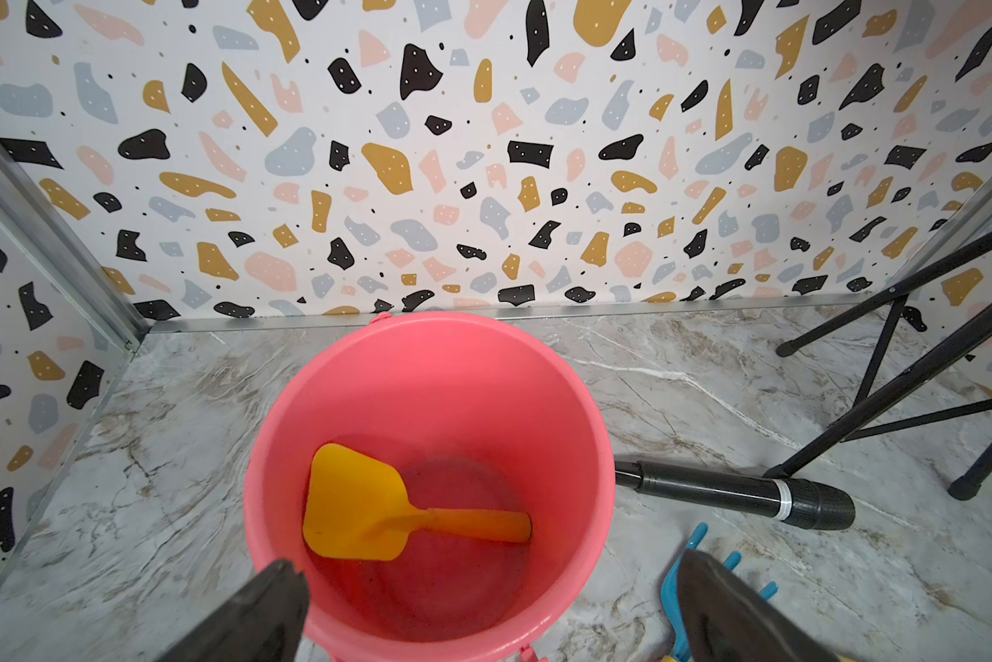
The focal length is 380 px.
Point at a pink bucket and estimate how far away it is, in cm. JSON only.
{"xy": [442, 381], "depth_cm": 33.0}
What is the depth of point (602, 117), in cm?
41.7
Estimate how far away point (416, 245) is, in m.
0.50
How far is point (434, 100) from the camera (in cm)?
38.5
